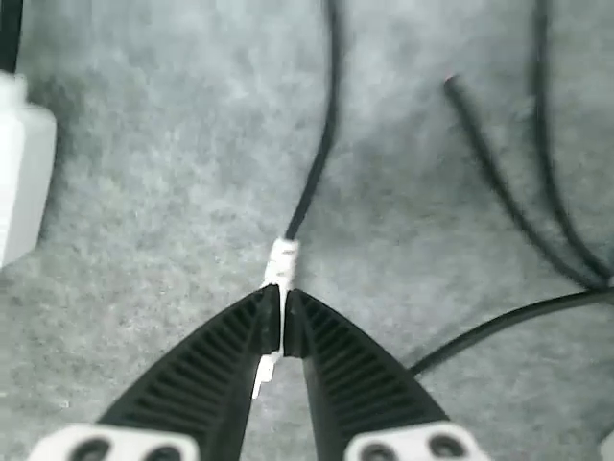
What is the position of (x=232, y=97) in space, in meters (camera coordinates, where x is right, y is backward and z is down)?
(-0.021, -0.134, -0.040)

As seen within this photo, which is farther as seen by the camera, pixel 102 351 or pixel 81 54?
pixel 102 351

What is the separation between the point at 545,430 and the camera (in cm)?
17.1

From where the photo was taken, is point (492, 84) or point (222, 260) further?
point (222, 260)

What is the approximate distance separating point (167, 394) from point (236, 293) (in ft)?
0.233

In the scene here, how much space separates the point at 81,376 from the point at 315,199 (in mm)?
117

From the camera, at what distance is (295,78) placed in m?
0.132

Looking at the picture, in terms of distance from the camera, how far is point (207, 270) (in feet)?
0.506

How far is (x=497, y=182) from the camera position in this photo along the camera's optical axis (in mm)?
140

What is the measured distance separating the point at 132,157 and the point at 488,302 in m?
0.131

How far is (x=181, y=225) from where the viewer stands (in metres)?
0.149

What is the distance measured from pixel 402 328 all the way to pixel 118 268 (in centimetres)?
10.4

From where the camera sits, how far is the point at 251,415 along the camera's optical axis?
0.572 feet

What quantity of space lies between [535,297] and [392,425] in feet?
0.323

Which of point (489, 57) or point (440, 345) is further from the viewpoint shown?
point (440, 345)

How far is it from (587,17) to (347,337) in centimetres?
11.3

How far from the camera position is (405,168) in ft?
0.458

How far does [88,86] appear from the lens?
0.135 meters

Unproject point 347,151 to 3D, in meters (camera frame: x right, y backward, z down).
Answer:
(0.014, -0.138, -0.024)

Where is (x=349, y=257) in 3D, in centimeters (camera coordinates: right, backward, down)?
(1.6, -15.0, 1.1)

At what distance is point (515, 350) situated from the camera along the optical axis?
160 mm
